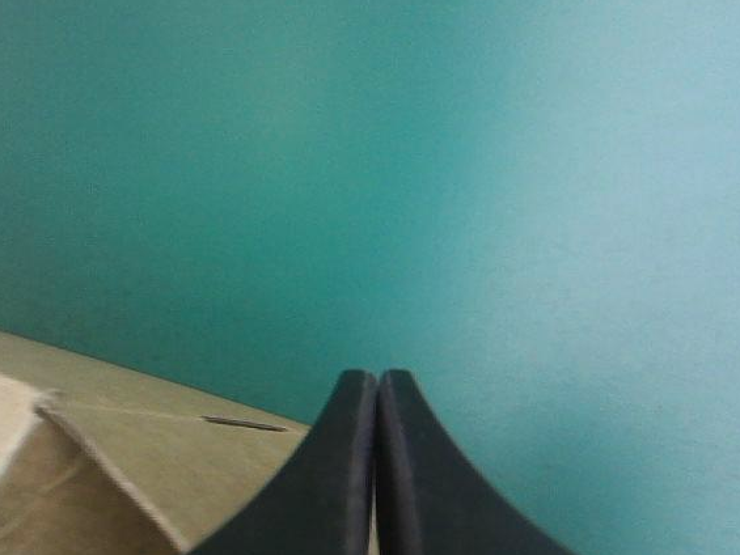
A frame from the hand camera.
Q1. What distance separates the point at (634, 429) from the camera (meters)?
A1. 0.26 m.

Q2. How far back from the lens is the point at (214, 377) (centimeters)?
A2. 32 cm.

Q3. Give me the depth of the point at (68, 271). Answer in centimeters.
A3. 36 cm.

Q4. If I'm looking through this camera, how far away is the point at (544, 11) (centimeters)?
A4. 31 cm.

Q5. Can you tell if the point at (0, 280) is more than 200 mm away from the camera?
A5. Yes.

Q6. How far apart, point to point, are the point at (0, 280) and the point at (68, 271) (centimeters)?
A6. 5 cm.

